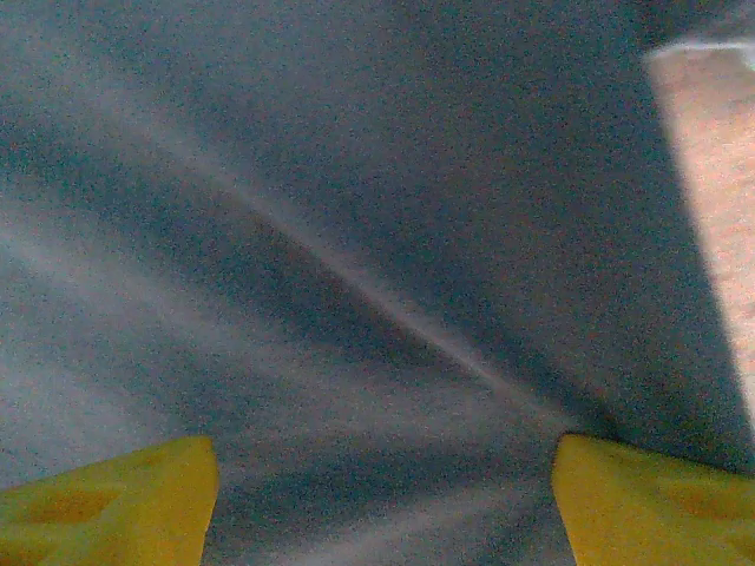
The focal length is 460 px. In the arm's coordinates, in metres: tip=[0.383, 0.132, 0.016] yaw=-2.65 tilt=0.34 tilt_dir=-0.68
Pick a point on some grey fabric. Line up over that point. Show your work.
Grey fabric: at (362, 333)
Going straight down, the gripper lands at: (386, 457)
Offset right in the picture: about -0.006 m
Offset up in the picture: about 0.026 m
Picture right, in the arm's axes = (cos(yaw), sin(yaw)) = (cos(-2.65), sin(-2.65)) = (-0.882, -0.472)
Picture up, in the arm's axes = (-sin(yaw), cos(yaw)) = (0.472, -0.882)
Move = offset right * picture right + offset up * picture up = -0.006 * (-0.882, -0.472) + 0.026 * (0.472, -0.882) = (0.018, -0.020) m
Target = tip + move = (0.383, 0.132) + (0.018, -0.020) = (0.401, 0.112) m
Length of the move = sqrt(0.018^2 + (-0.020)^2) = 0.027 m
Lined up already (within 0.02 m)? 0.027 >= 0.02, so no
